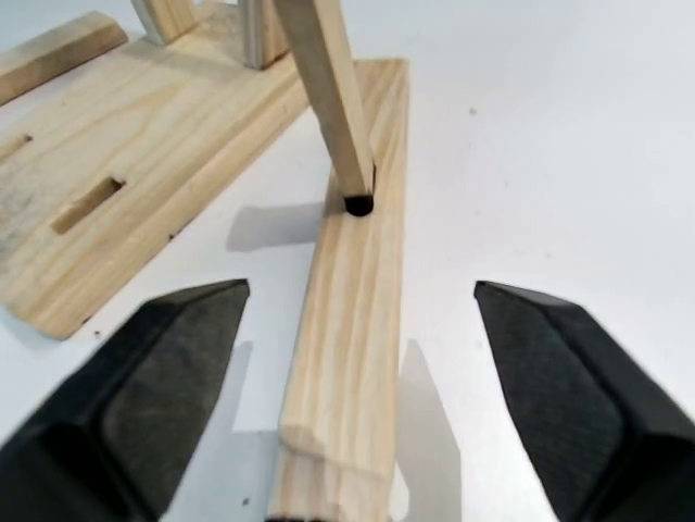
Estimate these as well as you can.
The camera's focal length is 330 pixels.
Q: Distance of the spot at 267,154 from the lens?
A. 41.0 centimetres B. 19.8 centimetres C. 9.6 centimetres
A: B
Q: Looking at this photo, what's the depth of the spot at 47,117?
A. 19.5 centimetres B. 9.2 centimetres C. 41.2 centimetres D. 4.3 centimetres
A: A
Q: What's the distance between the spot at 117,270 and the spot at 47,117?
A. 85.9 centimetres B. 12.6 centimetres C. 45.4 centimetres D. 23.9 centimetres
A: B
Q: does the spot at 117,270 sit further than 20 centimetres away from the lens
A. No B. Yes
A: A
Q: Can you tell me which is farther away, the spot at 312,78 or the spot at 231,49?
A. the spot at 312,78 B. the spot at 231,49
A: B
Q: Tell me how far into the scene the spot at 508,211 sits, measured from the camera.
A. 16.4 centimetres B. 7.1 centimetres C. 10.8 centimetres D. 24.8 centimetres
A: A
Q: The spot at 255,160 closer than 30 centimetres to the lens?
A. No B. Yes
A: B
